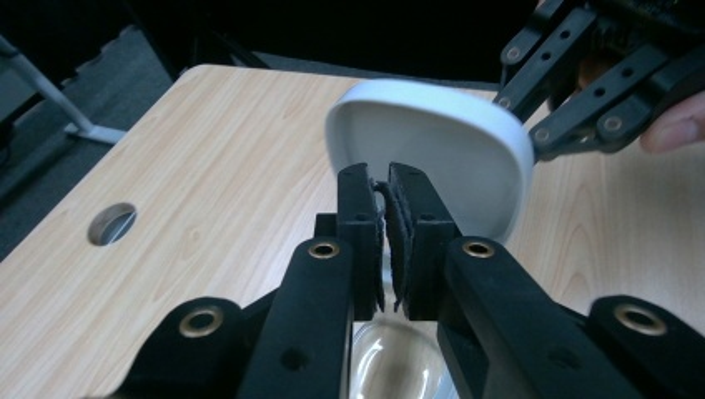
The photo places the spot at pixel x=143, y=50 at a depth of 1.88 m.
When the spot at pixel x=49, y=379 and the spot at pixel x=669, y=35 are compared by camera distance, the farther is the spot at pixel x=49, y=379.
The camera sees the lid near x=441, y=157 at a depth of 0.15 m.
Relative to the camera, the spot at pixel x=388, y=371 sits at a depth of 0.23 m.
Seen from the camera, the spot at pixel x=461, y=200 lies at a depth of 0.16 m.
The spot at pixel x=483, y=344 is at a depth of 0.06 m.
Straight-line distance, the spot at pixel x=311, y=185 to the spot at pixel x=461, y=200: 0.19 m.
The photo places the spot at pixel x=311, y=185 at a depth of 0.33 m.
